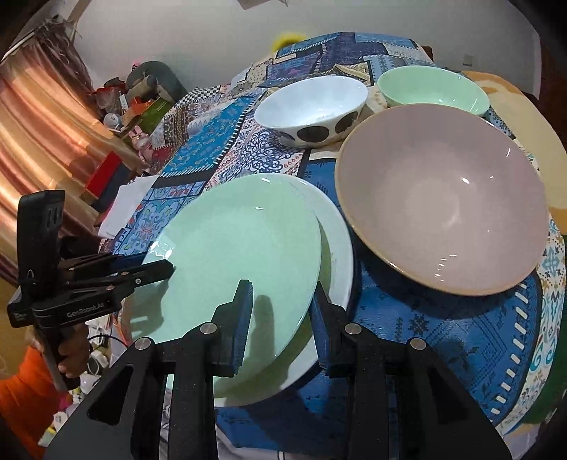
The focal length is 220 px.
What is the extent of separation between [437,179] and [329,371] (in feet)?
0.53

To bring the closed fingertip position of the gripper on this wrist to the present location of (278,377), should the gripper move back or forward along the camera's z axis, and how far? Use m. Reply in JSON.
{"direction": "back", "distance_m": 0.032}

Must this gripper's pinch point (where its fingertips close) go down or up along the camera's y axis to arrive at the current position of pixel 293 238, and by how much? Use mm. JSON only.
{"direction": "up", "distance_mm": 34}

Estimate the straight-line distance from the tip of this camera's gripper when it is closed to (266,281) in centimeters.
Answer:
1.3

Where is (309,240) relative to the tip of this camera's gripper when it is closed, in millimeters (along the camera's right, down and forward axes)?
(17, -34, -6)

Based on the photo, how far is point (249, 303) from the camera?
0.10 metres

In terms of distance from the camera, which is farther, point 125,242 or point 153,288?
point 125,242

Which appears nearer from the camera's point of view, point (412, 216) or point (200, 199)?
point (412, 216)

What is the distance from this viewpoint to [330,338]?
0.07 metres

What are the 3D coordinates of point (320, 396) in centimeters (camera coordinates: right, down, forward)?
(2.4, 9.0, 9.6)

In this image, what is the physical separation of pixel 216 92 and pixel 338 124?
0.85m

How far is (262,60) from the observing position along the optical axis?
0.63 meters

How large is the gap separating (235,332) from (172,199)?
1.021ft

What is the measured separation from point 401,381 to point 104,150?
1.95 meters

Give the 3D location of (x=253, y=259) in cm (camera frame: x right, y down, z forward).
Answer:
(-1.7, 1.7, 15.2)

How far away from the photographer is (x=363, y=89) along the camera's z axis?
0.640 ft

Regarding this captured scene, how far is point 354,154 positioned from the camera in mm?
137

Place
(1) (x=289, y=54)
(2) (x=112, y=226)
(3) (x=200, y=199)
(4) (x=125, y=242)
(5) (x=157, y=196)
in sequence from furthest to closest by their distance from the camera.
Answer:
(2) (x=112, y=226), (1) (x=289, y=54), (5) (x=157, y=196), (4) (x=125, y=242), (3) (x=200, y=199)

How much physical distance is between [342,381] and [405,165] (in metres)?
0.16

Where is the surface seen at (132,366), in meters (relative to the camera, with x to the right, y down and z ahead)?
(-0.050, 0.045, 0.053)

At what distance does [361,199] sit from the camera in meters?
0.13

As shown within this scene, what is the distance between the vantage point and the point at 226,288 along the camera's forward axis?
14.9cm

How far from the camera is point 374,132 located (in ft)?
0.46

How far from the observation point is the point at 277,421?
9.5 centimetres

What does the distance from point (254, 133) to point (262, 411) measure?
31.7 cm

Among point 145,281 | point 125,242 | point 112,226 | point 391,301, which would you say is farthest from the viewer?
point 112,226
